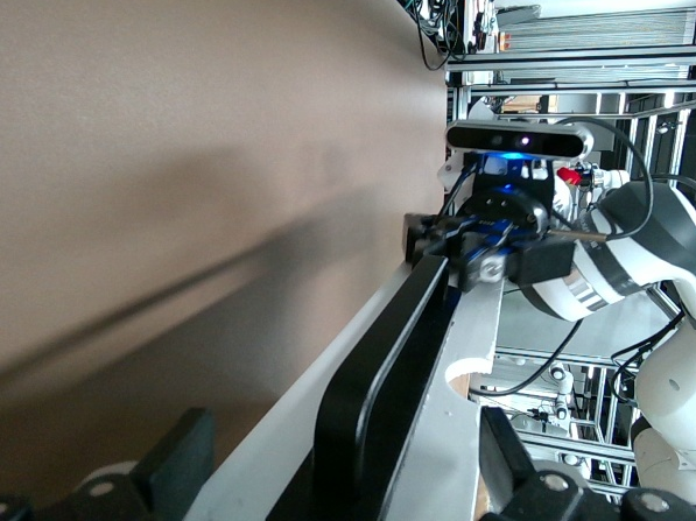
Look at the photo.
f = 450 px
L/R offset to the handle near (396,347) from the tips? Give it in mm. Right: 17 mm
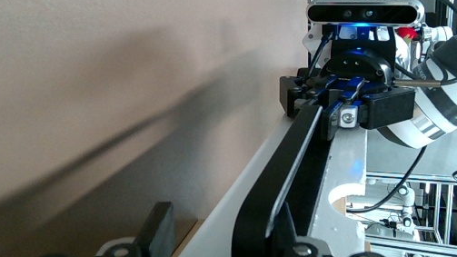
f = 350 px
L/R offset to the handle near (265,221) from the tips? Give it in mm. Right: 19 mm
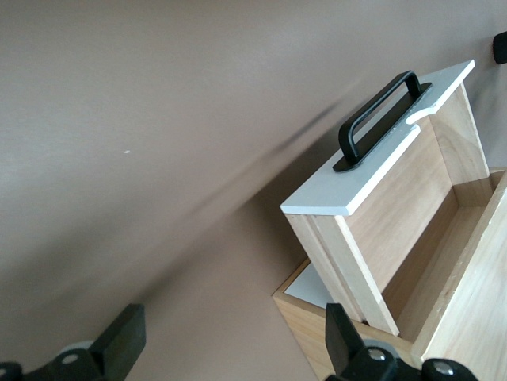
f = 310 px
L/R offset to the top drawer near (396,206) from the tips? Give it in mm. Right: 197 mm
